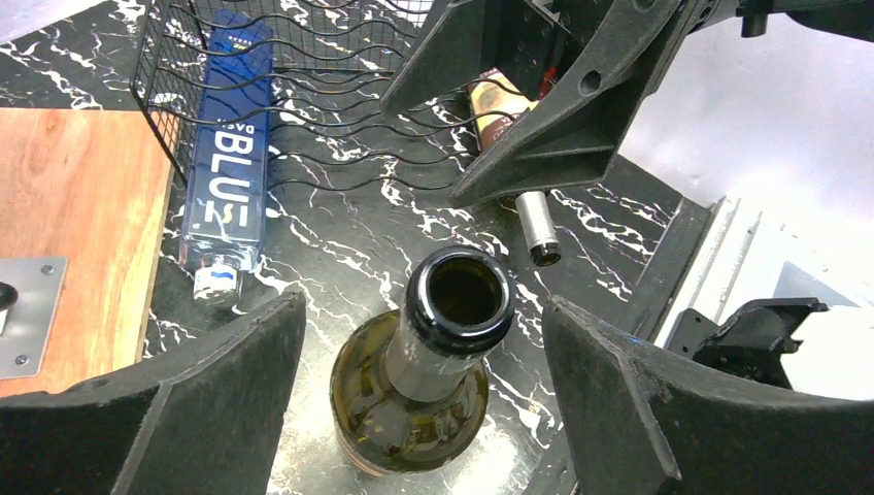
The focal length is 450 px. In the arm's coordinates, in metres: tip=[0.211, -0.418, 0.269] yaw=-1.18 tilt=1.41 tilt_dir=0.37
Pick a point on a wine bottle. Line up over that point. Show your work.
Wine bottle: pixel (408, 375)
Spot straight below the gripper: (421, 304)
Error right in the image ≈ -0.002 m
Error up in the image ≈ -0.021 m
Image right, in the arm's axes = (cos(yaw), sin(yaw)) = (cos(-1.18), sin(-1.18)) = (0.381, -0.925)
Image up, in the arm's axes = (-sin(yaw), cos(yaw)) = (0.925, 0.381)
Move = error right · image right + error up · image up = -0.002 · (0.381, -0.925) + (-0.021) · (0.925, 0.381) = (-0.020, -0.006) m
Goal = tip + move = (0.211, -0.418) + (-0.020, -0.006) = (0.191, -0.424) m
Length of the move = √((-0.020)² + (-0.006)²) = 0.021 m
Lined up already (within 0.02 m)? 0.021 ≥ 0.02, so no
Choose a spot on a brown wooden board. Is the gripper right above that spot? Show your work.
Brown wooden board: pixel (82, 160)
Spot straight below the gripper: (421, 304)
Error right in the image ≈ -0.292 m
Error up in the image ≈ 0.226 m
Image right, in the arm's axes = (cos(yaw), sin(yaw)) = (cos(-1.18), sin(-1.18)) = (0.381, -0.925)
Image up, in the arm's axes = (-sin(yaw), cos(yaw)) = (0.925, 0.381)
Move = error right · image right + error up · image up = -0.292 · (0.381, -0.925) + 0.226 · (0.925, 0.381) = (0.098, 0.356) m
Goal = tip + move = (0.211, -0.418) + (0.098, 0.356) = (0.309, -0.062) m
Length of the move = √(0.098² + 0.356²) = 0.369 m
Lined up (within 0.02 m)? 0.369 ≥ 0.02, so no
